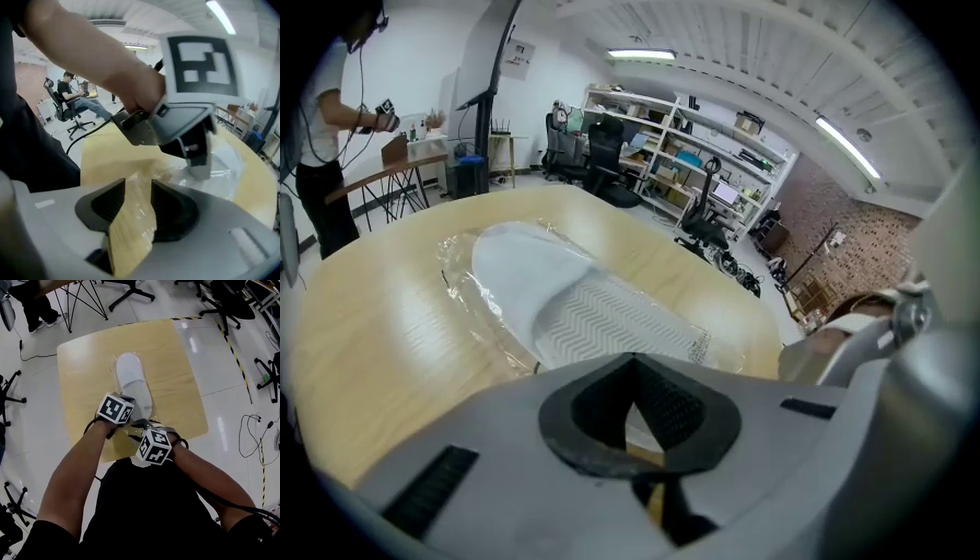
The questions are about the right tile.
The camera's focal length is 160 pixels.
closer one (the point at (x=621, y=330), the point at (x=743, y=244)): The point at (x=621, y=330)
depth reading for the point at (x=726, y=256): 2.32 m
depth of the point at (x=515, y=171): 2.21 m
